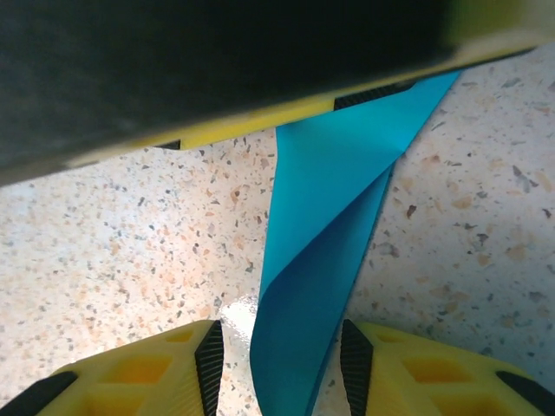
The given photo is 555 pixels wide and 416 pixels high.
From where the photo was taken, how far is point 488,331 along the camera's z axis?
0.080 metres

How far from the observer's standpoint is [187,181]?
0.423ft

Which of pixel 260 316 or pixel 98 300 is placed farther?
pixel 98 300

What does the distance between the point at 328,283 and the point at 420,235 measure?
2.9 cm

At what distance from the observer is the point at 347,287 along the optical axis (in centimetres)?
9.5

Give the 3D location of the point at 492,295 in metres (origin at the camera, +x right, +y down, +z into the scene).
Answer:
(0.051, 0.020, 0.080)

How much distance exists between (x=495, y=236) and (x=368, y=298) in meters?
0.035

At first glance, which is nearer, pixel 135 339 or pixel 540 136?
pixel 540 136

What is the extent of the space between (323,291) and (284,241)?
0.75 inches

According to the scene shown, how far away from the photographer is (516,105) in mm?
82

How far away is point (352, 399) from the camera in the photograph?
0.284 ft

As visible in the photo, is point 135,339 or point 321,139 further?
point 135,339

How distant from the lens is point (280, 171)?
110 mm

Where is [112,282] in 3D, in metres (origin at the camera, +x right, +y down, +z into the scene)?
(-0.071, 0.030, 0.143)

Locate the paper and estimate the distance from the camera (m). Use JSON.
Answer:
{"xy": [325, 234], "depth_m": 0.100}

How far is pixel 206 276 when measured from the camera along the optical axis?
120 millimetres

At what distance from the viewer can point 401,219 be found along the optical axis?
92 millimetres
